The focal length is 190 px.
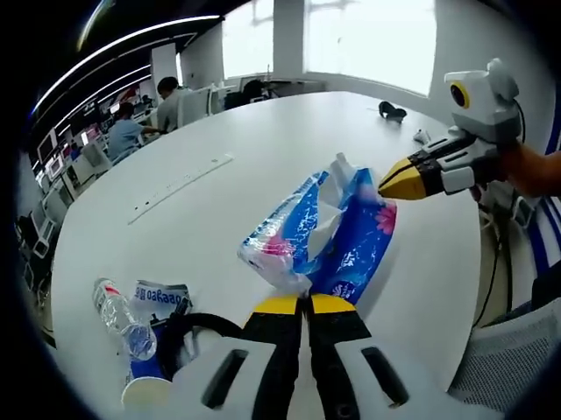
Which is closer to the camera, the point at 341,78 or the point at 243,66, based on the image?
the point at 341,78

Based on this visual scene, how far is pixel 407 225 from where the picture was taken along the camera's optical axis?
0.271 metres

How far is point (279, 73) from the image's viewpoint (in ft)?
7.688

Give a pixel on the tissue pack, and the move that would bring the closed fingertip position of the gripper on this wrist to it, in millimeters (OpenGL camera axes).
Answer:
(324,232), offset (20, 40, 2)

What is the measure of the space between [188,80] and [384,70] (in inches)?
208.02

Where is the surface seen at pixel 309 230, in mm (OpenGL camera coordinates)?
(7, -10, -123)

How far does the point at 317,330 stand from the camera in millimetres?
69

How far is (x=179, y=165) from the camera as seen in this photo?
0.417 metres

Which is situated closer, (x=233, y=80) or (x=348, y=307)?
(x=348, y=307)

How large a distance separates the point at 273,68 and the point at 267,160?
303.4 cm

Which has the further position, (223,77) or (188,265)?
(223,77)

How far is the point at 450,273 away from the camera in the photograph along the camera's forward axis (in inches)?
7.92

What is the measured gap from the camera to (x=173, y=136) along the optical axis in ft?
2.024

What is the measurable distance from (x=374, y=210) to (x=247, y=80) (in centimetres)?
294.2

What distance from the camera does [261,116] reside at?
27.20 inches

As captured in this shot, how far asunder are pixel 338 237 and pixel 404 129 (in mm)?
780

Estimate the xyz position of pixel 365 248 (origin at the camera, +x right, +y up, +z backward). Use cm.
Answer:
(5.8, -2.9, -15.4)

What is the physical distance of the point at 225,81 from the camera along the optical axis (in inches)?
123.41
